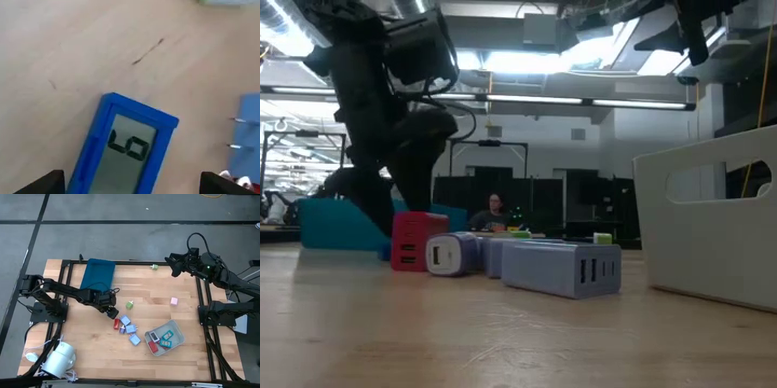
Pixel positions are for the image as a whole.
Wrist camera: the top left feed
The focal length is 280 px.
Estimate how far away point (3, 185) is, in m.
0.124
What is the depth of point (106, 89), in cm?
13.3
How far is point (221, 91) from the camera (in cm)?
15.1
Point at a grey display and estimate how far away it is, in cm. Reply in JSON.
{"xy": [120, 166], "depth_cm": 12.9}
